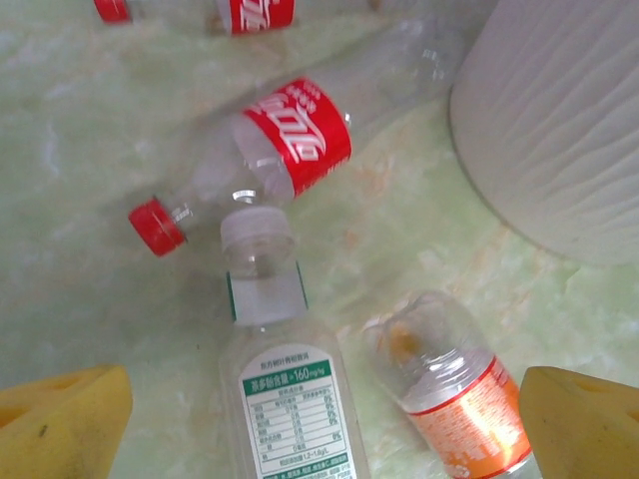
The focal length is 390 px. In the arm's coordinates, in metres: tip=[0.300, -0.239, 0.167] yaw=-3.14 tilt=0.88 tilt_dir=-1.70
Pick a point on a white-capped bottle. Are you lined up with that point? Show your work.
White-capped bottle: at (288, 400)
Spot straight below the gripper: (293, 372)
Error right in the image: about -0.002 m
Error up in the image: about -0.012 m
Image right, in the arm's axes = (cos(yaw), sin(yaw)) = (cos(-3.14), sin(-3.14)) = (-1.000, -0.002)
Image up, in the arm's axes = (-sin(yaw), cos(yaw)) = (0.002, -1.000)
Move = error right * image right + error up * image up = -0.002 * (-1.000, -0.002) + (-0.012) * (0.002, -1.000) = (0.002, 0.012) m
Goal = tip + move = (0.300, -0.239) + (0.002, 0.012) = (0.302, -0.227) m
Distance to move = sqrt(0.002^2 + 0.012^2) = 0.012 m
Lined up (within 0.02 m)? 0.012 < 0.02, so yes
